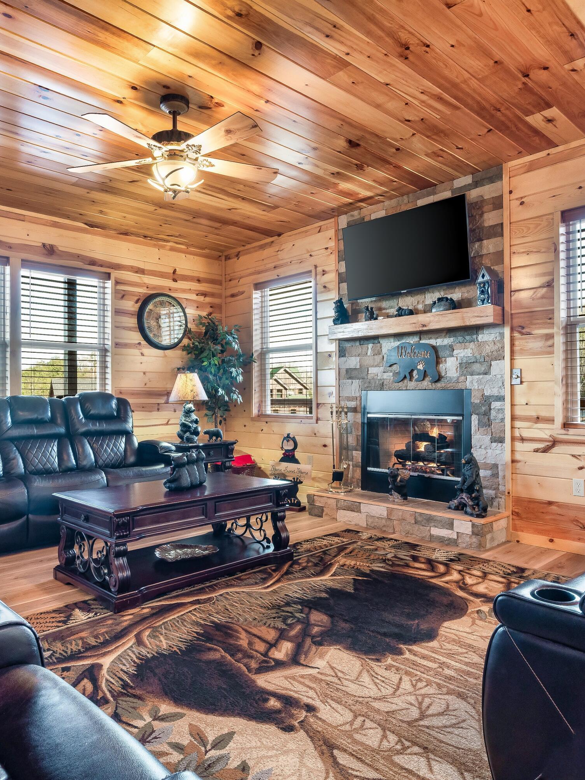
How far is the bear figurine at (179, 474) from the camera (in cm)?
333.0
